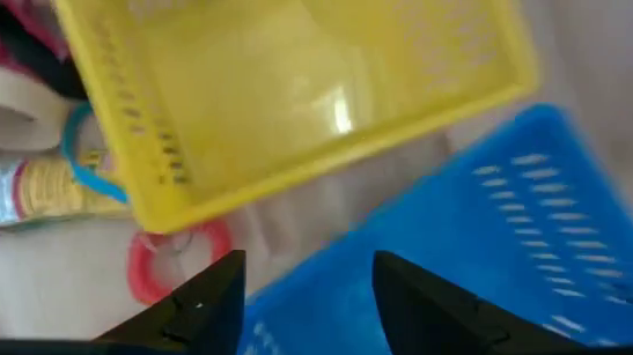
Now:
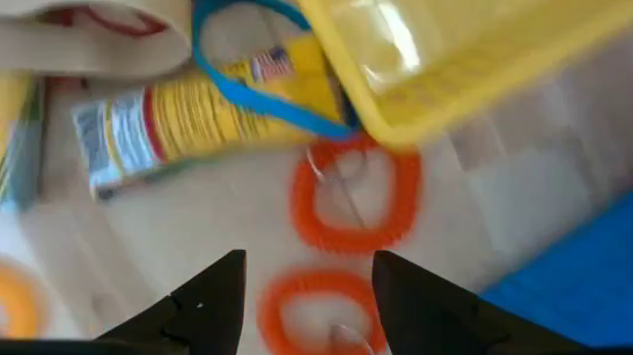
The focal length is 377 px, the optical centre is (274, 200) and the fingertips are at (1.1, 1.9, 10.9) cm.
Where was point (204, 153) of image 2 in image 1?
[54, 215]
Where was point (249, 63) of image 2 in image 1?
[101, 155]
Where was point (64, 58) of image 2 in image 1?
out of view
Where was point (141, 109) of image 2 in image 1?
[13, 176]
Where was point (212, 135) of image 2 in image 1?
[62, 203]
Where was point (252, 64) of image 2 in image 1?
[103, 156]
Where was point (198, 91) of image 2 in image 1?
[60, 170]
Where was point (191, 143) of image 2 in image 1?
[44, 207]
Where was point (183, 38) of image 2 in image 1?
[50, 132]
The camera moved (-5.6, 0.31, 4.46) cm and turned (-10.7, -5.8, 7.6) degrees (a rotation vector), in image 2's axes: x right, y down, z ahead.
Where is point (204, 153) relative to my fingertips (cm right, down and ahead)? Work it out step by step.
Match in image 1: (54, 215)
Lens distortion: small
Without the rotation = (54, 215) rotated by (10.7, 5.8, -7.6) degrees = (101, 171)
Disparity in x = 101 - 204 = -103 px
Pixels from centre = 101 - 274 = -173 px
Depth = (focal length * move right - pixels from centre * move ahead) / disparity = (377 * (-5.6) - (-173) * 4.46) / (-103) = (-2111.2 - (-771.58)) / (-103) = -1339.62 / (-103) = 13.0 cm
Right of the camera = (x - centre x) * depth / focal length = (204 - 274) * 13.0 / 377 = -2.4 cm
Down from the camera = (y - centre y) * depth / focal length = (153 - 200) * 13.0 / 377 = -1.6 cm
Offset = (right, down, depth) - fingertips = (-2.4, -1.6, 13.0) - (1.1, 1.9, 10.9) = (-3.5, -3.5, 2.1) cm
Would closing now pinch that exact spot? no
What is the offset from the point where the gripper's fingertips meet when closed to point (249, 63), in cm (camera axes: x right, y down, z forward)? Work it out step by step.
Match in image 1: (101, 155)
Lens distortion: small
Without the rotation = (101, 155) rotated by (10.7, 5.8, -7.6) degrees = (131, 106)
Disparity in x = 131 - 249 = -118 px
Pixels from centre = 131 - 274 = -143 px
Depth = (focal length * move right - pixels from centre * move ahead) / disparity = (377 * (-5.6) - (-143) * 4.46) / (-118) = (-2111.2 - (-637.78)) / (-118) = -1473.42 / (-118) = 12.5 cm
Right of the camera = (x - centre x) * depth / focal length = (249 - 274) * 12.5 / 377 = -0.8 cm
Down from the camera = (y - centre y) * depth / focal length = (63 - 200) * 12.5 / 377 = -4.5 cm
Offset = (right, down, depth) - fingertips = (-0.8, -4.5, 12.5) - (1.1, 1.9, 10.9) = (-1.9, -6.4, 1.6) cm
Would closing now pinch that exact spot? no
